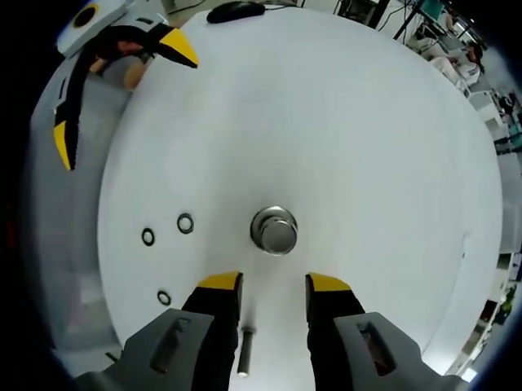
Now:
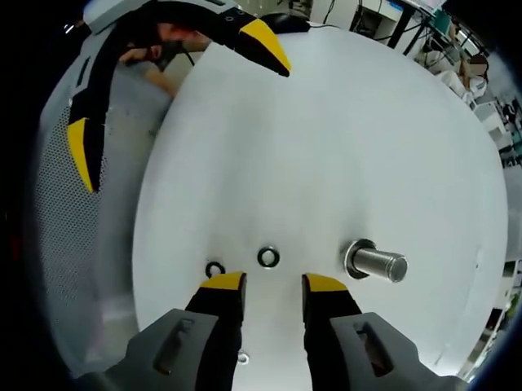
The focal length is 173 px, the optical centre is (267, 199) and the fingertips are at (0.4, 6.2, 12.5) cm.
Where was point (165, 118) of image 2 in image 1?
[125, 109]
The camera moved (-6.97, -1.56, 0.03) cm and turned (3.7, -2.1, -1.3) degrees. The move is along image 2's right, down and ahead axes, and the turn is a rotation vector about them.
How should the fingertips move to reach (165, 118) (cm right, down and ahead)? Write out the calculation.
Match in image 1: (125, 109)
Lens distortion: too large to triangulate
Estimated depth ~ 17.4 cm
Right of the camera ~ -12.9 cm
Down from the camera ~ -10.3 cm
Offset = (right, down, depth) - fingertips = (-12.9, -10.3, 17.4) - (0.4, 6.2, 12.5) = (-13.3, -16.5, 4.9) cm
Would closing now pinch that exact spot? no
